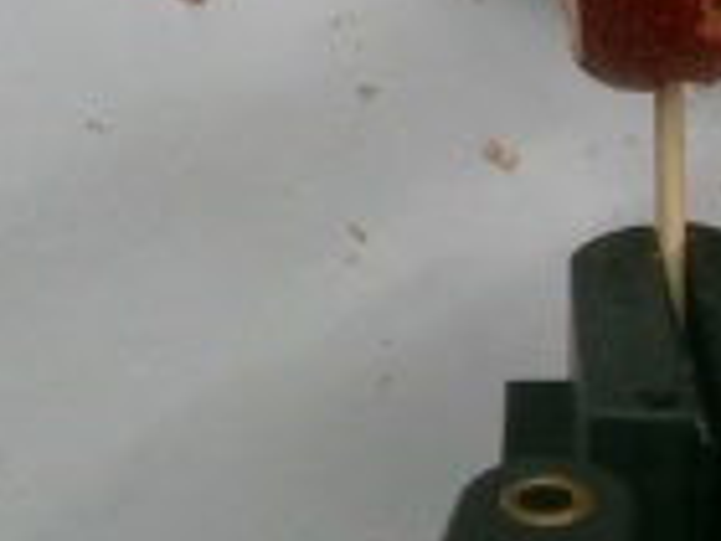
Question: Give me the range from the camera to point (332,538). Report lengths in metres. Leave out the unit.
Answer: 0.128

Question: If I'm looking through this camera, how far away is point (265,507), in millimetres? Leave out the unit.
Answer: 130

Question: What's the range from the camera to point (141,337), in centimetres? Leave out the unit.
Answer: 14.3

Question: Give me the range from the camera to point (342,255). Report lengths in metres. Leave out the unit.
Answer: 0.151

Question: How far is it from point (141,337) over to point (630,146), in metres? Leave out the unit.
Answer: 0.074

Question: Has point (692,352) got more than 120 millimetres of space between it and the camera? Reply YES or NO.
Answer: NO.

